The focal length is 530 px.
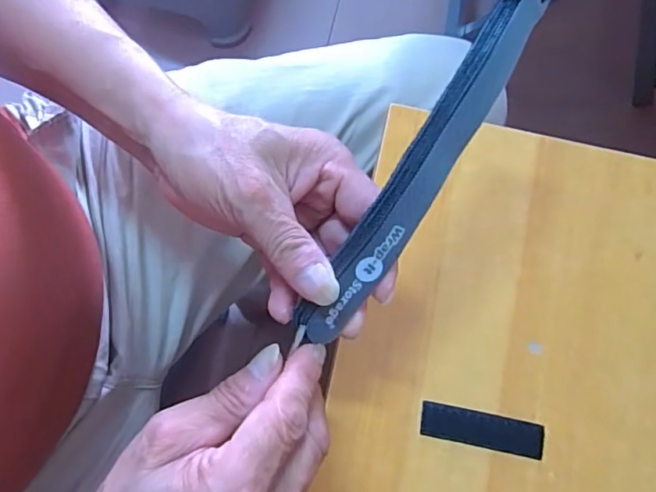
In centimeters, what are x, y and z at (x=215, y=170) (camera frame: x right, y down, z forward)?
(-5.3, -3.5, 24.1)

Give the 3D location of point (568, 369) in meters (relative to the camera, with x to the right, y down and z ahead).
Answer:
(0.138, 0.071, 0.327)

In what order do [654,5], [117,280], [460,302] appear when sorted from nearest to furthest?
[460,302] < [117,280] < [654,5]

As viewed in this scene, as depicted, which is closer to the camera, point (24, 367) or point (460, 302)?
point (24, 367)

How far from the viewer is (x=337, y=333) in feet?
0.84

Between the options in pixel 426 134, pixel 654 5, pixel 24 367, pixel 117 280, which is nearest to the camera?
pixel 426 134

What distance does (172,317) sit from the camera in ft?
1.36

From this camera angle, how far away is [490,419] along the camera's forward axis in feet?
1.05

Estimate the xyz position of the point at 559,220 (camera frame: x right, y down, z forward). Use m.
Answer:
(0.143, -0.016, 0.348)

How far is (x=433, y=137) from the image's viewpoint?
0.24m

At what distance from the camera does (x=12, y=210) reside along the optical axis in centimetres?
27.2

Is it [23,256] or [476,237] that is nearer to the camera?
[23,256]

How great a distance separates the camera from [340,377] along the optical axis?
1.035 feet

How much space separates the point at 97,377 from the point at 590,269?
326 millimetres

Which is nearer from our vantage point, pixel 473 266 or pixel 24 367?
pixel 24 367

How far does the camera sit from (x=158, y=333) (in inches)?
16.39

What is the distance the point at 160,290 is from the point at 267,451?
23.7 centimetres

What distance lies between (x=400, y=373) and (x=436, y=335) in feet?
0.10

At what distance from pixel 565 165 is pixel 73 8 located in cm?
31.0

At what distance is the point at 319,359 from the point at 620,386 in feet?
0.62

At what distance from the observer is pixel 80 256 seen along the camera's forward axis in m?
0.31

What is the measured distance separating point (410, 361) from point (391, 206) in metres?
0.12

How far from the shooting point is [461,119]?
240mm
